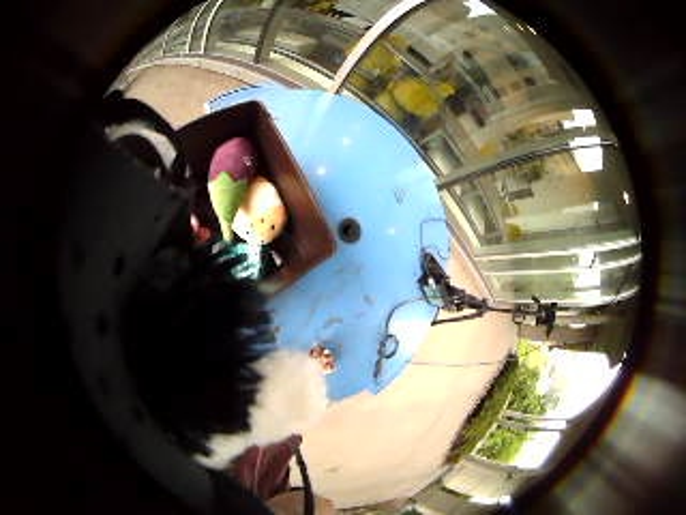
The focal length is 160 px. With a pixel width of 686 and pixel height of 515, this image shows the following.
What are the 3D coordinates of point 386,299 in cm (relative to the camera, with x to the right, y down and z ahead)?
(11.7, 15.5, 47.0)

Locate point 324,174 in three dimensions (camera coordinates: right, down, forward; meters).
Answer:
(-0.066, -0.206, 0.428)

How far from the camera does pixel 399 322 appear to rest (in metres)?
0.481

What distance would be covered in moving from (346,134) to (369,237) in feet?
1.153

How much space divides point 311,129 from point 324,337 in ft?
2.013

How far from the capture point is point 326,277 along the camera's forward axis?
41.2 cm

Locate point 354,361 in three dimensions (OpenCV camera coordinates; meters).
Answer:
(0.020, 0.338, 0.419)

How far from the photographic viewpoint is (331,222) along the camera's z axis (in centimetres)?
42.5

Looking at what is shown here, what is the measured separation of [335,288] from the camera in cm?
41.8

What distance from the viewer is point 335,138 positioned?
0.450m

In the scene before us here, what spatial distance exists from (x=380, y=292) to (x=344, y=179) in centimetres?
35.0

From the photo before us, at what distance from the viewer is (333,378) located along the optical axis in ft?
1.281

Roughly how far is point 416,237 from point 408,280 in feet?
0.485

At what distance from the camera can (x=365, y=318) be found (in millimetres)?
442

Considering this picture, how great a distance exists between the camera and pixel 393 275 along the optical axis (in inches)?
19.01

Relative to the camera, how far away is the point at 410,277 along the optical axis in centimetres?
50.6

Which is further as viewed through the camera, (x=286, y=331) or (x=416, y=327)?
(x=416, y=327)

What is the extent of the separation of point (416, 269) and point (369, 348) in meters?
0.298

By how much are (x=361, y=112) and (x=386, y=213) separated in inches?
16.23
